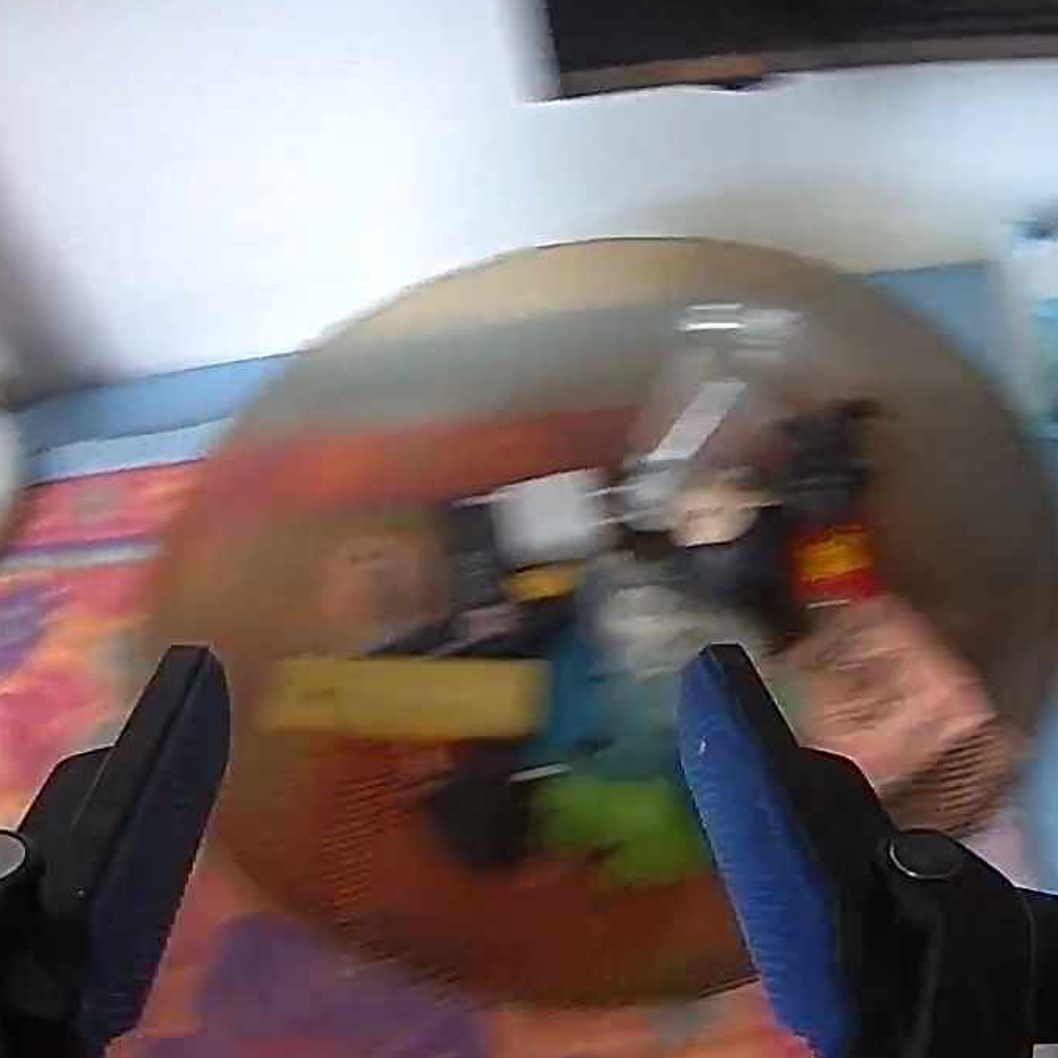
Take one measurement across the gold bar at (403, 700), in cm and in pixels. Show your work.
Real size ≈ 9.1 cm
Edges: (254, 695), (547, 706)
Apparent size = √((547 - 254)² + (706 - 695)²) = 293 px
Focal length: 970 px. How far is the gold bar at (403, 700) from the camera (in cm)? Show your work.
Distance from the camera = focal length · real size / apparent size = 970 · 9.1 / 293 = 30.1 cm
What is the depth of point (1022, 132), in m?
0.366
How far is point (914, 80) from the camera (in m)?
0.361
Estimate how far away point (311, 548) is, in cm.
33.9
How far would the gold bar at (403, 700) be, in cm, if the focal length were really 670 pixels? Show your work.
Distance from the camera = focal length · real size / apparent size = 670 · 9.1 / 293 = 20.8 cm
